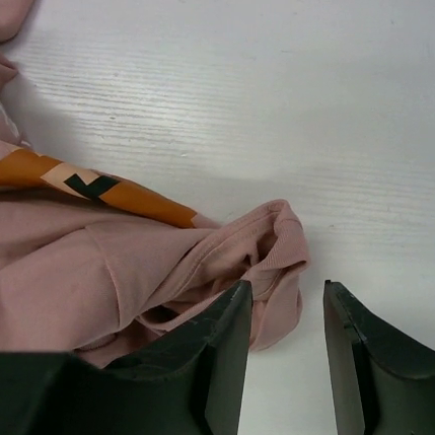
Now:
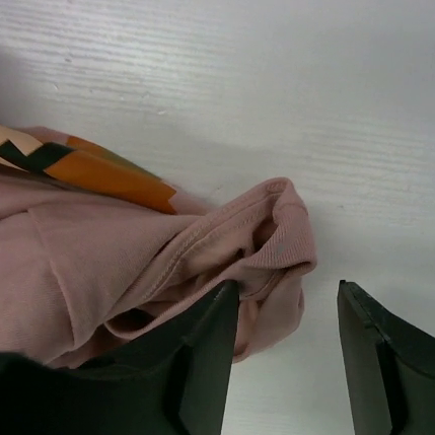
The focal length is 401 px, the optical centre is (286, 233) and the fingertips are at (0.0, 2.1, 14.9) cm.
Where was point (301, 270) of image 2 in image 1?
[296, 272]
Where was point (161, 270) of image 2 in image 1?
[186, 271]
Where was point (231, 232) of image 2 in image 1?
[240, 242]
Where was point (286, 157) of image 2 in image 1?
[285, 187]
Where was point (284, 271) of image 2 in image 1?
[284, 272]
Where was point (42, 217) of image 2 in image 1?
[96, 231]
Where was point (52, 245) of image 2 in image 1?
[105, 249]
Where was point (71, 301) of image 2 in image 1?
[119, 289]
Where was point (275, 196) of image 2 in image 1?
[275, 214]
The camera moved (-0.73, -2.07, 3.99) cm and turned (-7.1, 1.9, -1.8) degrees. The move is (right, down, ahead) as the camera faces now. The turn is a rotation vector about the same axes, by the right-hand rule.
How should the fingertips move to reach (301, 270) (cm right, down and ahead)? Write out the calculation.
Same point in image 1: (296, 272)
Lens distortion: small
Without the rotation = (296, 272) rotated by (7.1, -1.9, 1.8) degrees = (282, 222)
Parallax in y = 222 - 270 = -48 px
Pixels from centre = 222 - 233 = -11 px
Depth = (focal length × move down - pixels from centre × move ahead) / parallax = (401 × (-2.07) - (-11) × 3.99) / (-48) = (-830.07 - (-43.89)) / (-48) = -786.18 / (-48) = 16.4 cm
Right of the camera = (x - centre x) × depth / focal length = (301 - 286) × 16.4 / 401 = 0.6 cm
Down from the camera = (y - centre y) × depth / focal length = (270 - 233) × 16.4 / 401 = 1.5 cm
From the fingertips = (right, down, depth) - fingertips = (0.6, 1.5, 16.4) - (0.0, 2.1, 14.9) = (0.6, -0.6, 1.5) cm
Between the fingers? maybe
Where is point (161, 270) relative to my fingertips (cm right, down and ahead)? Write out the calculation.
Same point in image 1: (186, 271)
Lens distortion: small
Without the rotation = (186, 271) rotated by (7.1, -1.9, 1.8) degrees = (172, 218)
Parallax in y = 218 - 270 = -52 px
Pixels from centre = 218 - 233 = -15 px
Depth = (focal length × move down - pixels from centre × move ahead) / parallax = (401 × (-2.07) - (-15) × 3.99) / (-52) = (-830.07 - (-59.85)) / (-52) = -770.22 / (-52) = 14.8 cm
Right of the camera = (x - centre x) × depth / focal length = (161 - 286) × 14.8 / 401 = -4.6 cm
Down from the camera = (y - centre y) × depth / focal length = (270 - 233) × 14.8 / 401 = 1.4 cm
From the fingertips = (right, down, depth) - fingertips = (-4.6, 1.4, 14.8) - (0.0, 2.1, 14.9) = (-4.6, -0.7, -0.1) cm
Between the fingers? maybe
